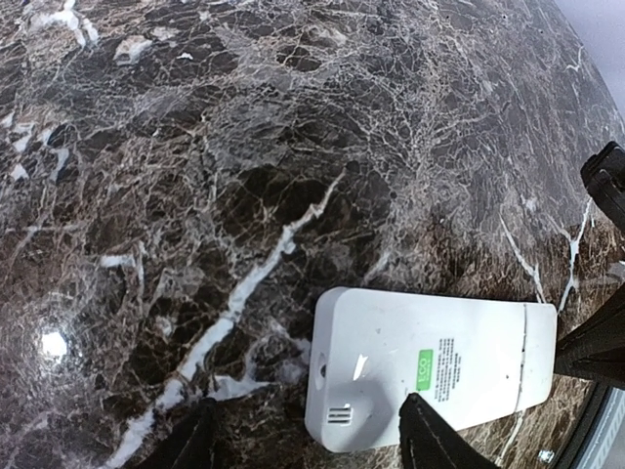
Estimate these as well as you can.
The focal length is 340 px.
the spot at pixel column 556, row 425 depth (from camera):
16 centimetres
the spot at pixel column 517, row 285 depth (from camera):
16 centimetres
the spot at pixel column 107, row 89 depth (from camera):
10 centimetres
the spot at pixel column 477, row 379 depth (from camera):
11 centimetres
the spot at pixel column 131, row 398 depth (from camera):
9 centimetres
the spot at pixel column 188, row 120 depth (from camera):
11 centimetres
